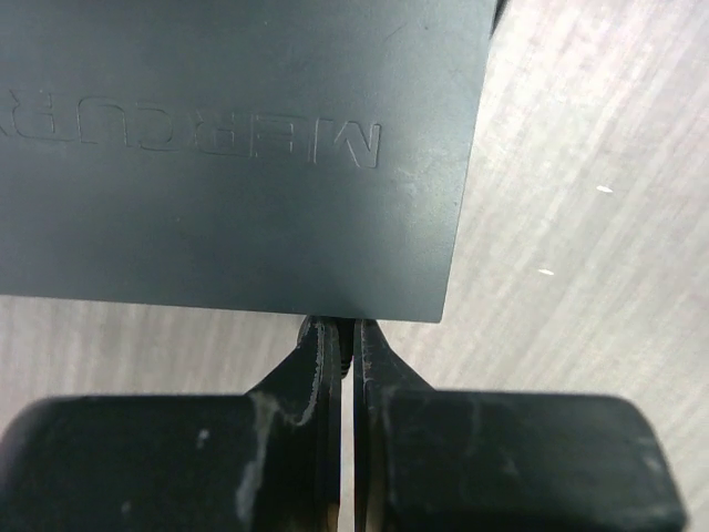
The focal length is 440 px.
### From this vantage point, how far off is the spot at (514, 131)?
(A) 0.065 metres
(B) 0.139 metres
B

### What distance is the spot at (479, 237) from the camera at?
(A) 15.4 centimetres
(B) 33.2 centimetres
A

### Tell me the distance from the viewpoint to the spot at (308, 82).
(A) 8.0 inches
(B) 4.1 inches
B

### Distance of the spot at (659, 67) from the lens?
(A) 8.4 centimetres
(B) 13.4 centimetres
B

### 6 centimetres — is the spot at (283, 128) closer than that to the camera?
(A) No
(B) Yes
A

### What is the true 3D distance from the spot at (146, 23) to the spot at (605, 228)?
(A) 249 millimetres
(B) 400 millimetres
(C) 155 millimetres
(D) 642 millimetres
C

